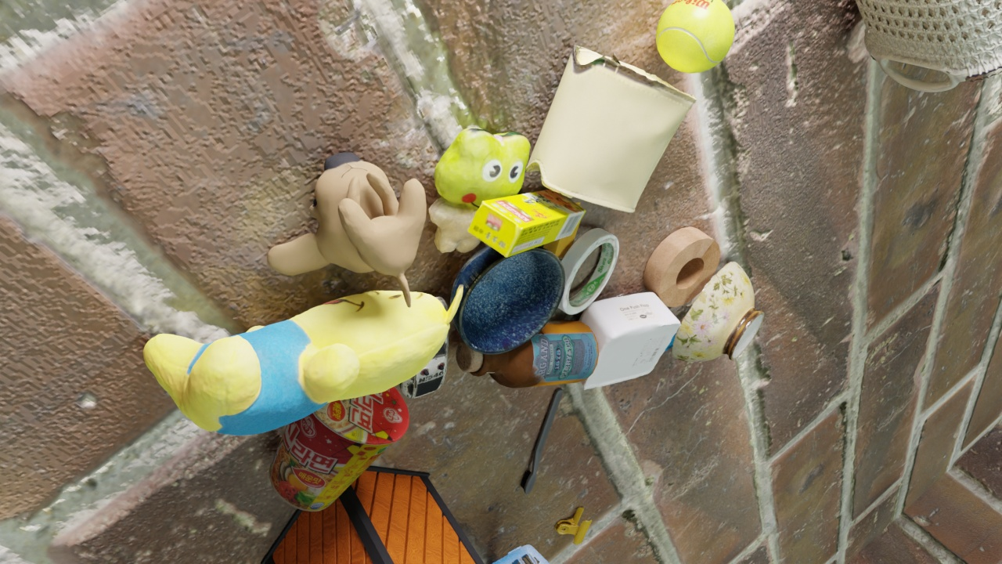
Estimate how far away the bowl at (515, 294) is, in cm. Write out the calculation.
Edge pixels: (451, 292), (563, 292)
Physical size ≈ 10.4 cm
Size in pixels = 563 - 451 = 112 px
Focal length ≈ 720 px
Distance from the camera = focal length × physical size / size in pixels = 720 × 10.4 / 112 = 66.9 cm
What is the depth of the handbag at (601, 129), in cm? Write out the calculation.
Edge pixels: (636, 66), (582, 201)
Physical size ≈ 12.5 cm
Size in pixels = √((636 - 582)² + (201 - 66)²) = 145 px
Distance from the camera = focal length × physical size / size in pixels = 720 × 12.5 / 145 = 62.1 cm
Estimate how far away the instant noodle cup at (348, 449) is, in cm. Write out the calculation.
Edge pixels: (283, 498), (396, 388)
Physical size ≈ 14.0 cm
Size in pixels = √((396 - 283)² + (498 - 388)²) = 158 px
Distance from the camera = focal length × physical size / size in pixels = 720 × 14.0 / 158 = 63.8 cm
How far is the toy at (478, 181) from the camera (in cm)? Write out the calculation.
Edge pixels: (467, 127), (466, 252)
Physical size ≈ 10.4 cm
Size in pixels = √((467 - 466)² + (252 - 127)²) = 125 px
Distance from the camera = focal length × physical size / size in pixels = 720 × 10.4 / 125 = 59.9 cm
